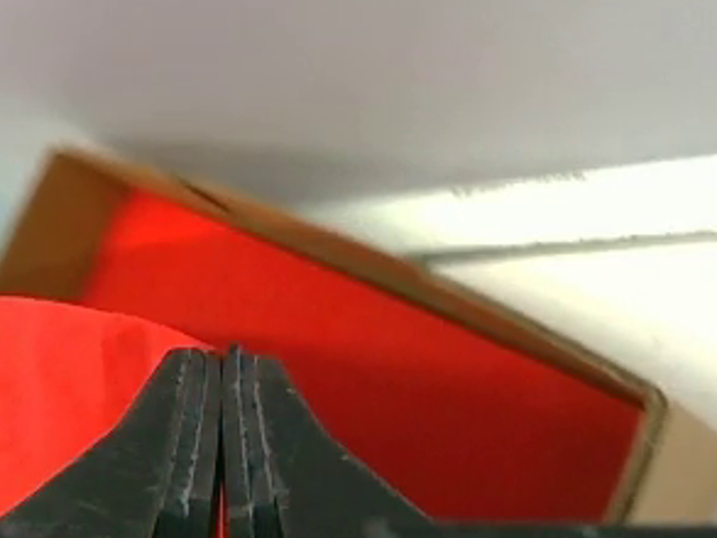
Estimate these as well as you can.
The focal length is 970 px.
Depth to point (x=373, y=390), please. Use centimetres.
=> 25.4 centimetres
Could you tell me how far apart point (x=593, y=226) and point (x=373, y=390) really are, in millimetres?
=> 76 millimetres
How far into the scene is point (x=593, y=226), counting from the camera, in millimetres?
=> 272 millimetres
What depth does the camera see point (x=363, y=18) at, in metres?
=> 0.214 metres
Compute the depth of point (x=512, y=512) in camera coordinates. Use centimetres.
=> 22.5 centimetres
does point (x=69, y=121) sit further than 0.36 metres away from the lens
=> no
